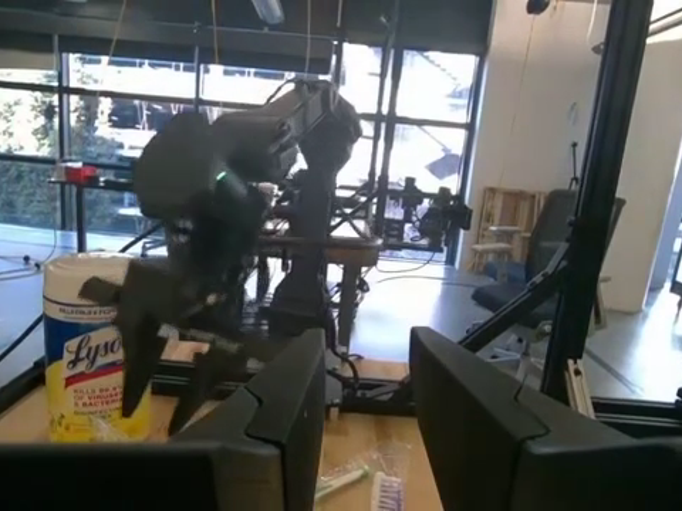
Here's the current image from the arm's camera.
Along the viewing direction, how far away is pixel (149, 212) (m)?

Roughly 0.31 m.

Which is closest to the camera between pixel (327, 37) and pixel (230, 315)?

Pixel (230, 315) is closer.

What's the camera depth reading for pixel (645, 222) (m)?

Its depth is about 4.03 m.

